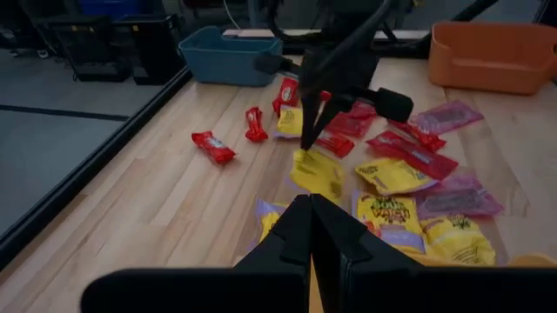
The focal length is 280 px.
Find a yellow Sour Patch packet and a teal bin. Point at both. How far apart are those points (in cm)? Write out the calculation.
Yellow Sour Patch packet: pixel (316, 173), depth: about 35.3 cm
Teal bin: pixel (219, 56), depth: about 53.8 cm
Gap in the image plane: about 26.7 cm
Depth gap = 53.8 - 35.3 = 18.5 cm
Total distance = sqrt(gap in the image plane^2 + depth gap^2) = sqrt(26.7^2 + 18.5^2) = 32.5 cm
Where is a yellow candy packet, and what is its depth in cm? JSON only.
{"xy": [291, 120], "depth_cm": 45.9}
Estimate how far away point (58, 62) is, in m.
2.994
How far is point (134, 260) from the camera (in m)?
0.307
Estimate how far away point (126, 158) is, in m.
0.439
